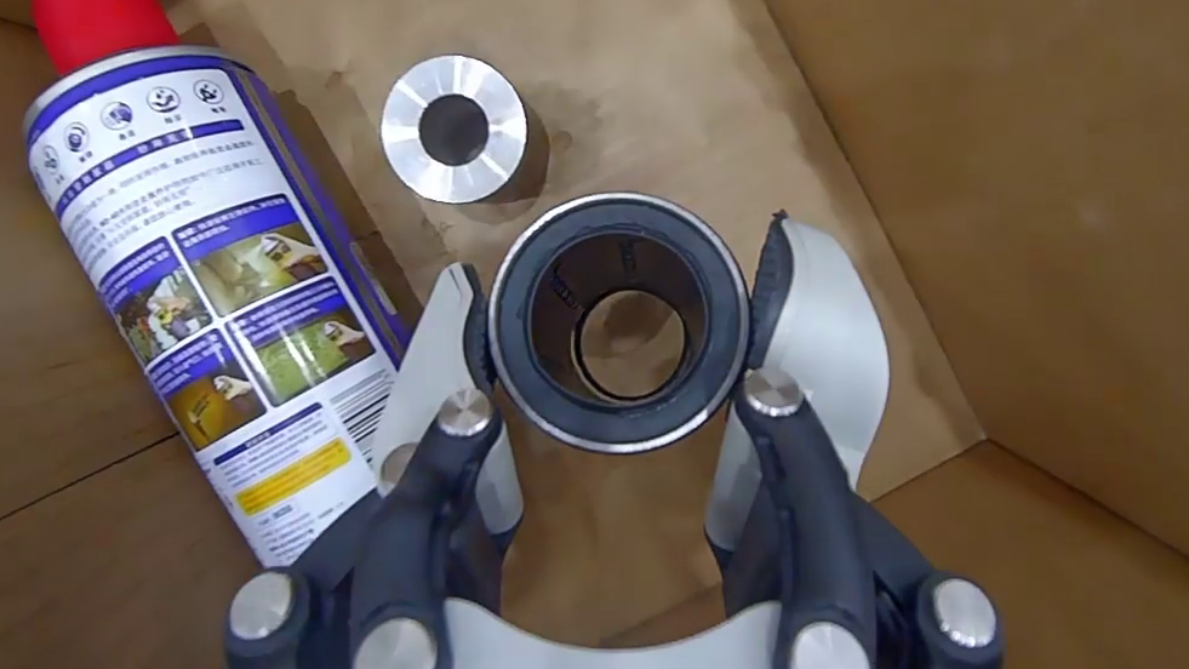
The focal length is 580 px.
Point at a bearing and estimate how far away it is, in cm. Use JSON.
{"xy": [550, 293], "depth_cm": 11.9}
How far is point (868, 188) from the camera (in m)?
0.200
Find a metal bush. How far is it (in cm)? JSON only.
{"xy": [453, 129], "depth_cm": 15.5}
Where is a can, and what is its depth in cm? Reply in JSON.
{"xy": [210, 293], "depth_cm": 13.9}
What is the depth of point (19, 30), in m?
0.170
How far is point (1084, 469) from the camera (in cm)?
15.4
